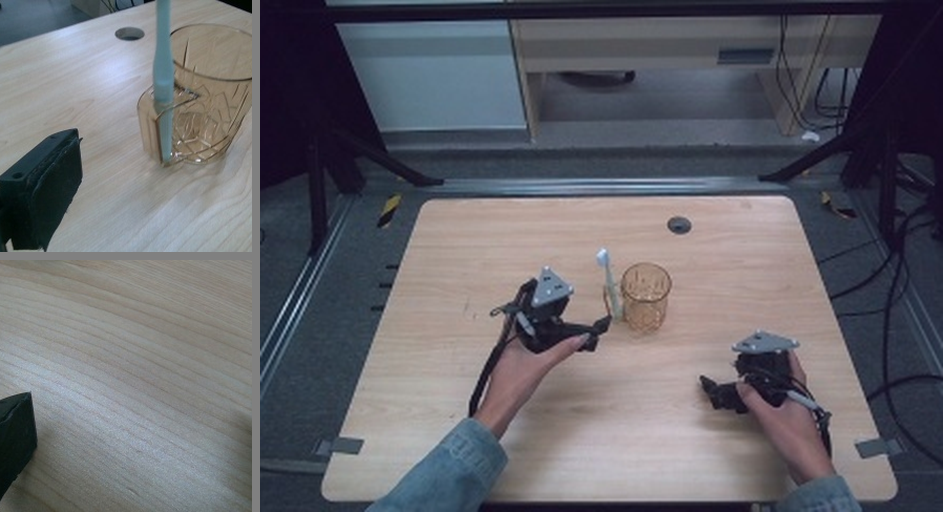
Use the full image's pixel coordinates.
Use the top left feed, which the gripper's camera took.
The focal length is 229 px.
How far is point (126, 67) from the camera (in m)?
0.319
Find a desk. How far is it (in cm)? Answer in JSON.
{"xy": [35, 94], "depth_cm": 27.3}
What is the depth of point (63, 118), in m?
0.250
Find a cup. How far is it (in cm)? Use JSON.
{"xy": [223, 99], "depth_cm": 15.0}
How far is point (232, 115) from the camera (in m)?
0.165
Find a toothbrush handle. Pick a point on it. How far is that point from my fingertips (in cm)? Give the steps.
Where the fingertips would meet: at (171, 141), depth ≈ 11.4 cm
Toothbrush handle: at (164, 79), depth ≈ 12.9 cm
Forward = object depth − fingertip depth = 12.9 − 11.4 = 1.5 cm
Right of the fingertips ≈ -0.3 cm
Down from the fingertips ≈ -3.4 cm
Distance = √(forward² + right² + down²) = √(1.5² + (-0.3)² + (-3.4)²) = 3.7 cm
